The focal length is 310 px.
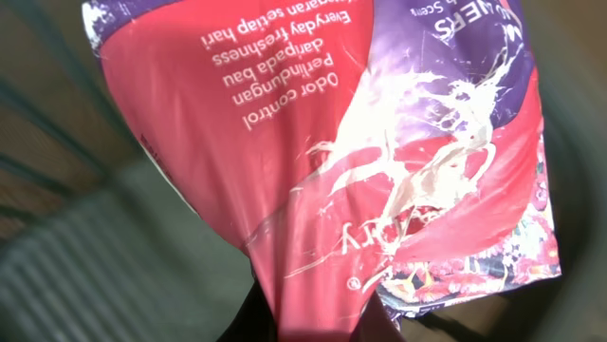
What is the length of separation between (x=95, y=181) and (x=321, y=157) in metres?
0.344

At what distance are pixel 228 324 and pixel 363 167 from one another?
31.2cm

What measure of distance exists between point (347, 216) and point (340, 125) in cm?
1.9

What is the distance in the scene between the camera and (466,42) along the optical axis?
77mm

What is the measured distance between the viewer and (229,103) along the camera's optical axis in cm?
6.9

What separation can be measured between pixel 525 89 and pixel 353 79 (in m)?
0.051

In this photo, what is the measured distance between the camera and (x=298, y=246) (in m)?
0.063

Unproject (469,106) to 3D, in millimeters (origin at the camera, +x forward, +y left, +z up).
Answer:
(75, -40, 16)

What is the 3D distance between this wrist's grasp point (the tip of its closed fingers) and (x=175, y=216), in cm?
27.9

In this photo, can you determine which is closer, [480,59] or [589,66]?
[480,59]

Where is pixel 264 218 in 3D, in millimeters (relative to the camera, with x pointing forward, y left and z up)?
(64, 9, -10)

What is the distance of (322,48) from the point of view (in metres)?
0.070

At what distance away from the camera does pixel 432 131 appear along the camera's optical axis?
0.072m

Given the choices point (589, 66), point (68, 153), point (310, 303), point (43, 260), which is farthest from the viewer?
point (589, 66)

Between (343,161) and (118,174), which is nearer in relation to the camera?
(343,161)

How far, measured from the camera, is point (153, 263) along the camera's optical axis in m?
0.319

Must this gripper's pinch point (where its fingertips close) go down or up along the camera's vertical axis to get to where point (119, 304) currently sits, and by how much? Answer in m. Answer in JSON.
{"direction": "down", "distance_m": 0.097}

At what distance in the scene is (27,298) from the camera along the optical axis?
0.285 meters

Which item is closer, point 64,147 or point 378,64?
point 378,64

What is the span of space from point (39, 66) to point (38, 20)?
59mm

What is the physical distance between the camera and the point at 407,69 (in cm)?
7.1

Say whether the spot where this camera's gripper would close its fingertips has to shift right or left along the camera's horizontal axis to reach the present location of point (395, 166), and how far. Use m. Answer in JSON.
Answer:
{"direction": "right", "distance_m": 0.021}

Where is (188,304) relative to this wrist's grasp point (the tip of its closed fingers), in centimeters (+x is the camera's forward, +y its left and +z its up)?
(22.1, 11.9, -10.3)

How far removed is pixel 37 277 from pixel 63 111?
0.574 feet

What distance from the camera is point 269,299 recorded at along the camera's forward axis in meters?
0.070

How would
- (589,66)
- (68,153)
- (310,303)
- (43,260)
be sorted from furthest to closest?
(589,66) > (68,153) > (43,260) > (310,303)

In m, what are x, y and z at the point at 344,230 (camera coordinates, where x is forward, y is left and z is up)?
(0.064, -0.008, -0.012)
